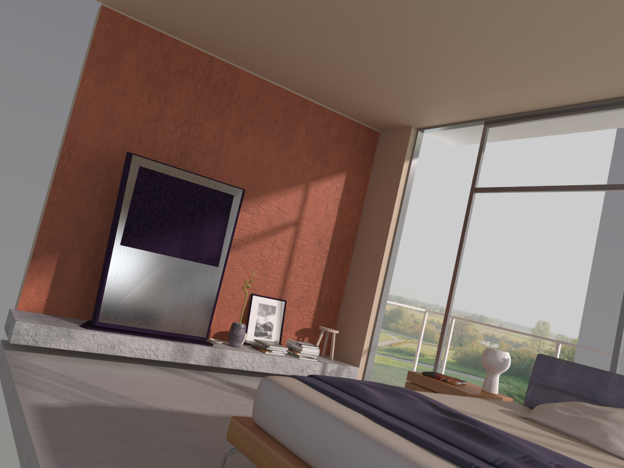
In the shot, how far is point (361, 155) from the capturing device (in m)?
6.75

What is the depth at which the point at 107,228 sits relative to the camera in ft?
16.8

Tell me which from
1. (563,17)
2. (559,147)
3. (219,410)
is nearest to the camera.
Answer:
(563,17)

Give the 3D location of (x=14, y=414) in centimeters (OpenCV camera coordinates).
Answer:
(-182, 110, 330)

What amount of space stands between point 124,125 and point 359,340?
3.44m

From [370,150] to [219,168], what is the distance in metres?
2.08

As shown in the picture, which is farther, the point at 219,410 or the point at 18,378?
the point at 219,410

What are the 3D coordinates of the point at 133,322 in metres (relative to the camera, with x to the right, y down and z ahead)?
(-1.59, 0.79, 4.83)

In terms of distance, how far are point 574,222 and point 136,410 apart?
22.6 m

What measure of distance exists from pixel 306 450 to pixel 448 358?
21261 millimetres

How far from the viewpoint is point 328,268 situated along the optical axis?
6558 millimetres

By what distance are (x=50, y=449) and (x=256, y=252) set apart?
352cm

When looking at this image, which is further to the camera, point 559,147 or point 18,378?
point 559,147

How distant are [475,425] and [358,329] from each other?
151 inches

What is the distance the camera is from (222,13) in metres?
4.63

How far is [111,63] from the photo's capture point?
16.6 ft

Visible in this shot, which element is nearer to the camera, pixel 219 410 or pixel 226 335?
pixel 219 410

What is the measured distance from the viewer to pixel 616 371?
4012mm

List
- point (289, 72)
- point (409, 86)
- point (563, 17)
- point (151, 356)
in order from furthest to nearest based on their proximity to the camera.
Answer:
point (289, 72), point (409, 86), point (151, 356), point (563, 17)

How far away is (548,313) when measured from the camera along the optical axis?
22225 millimetres

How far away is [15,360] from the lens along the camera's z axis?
4130 mm

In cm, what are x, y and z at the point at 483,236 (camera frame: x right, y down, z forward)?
(724, 12, 2282)

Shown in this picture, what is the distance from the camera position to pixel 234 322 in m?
5.53
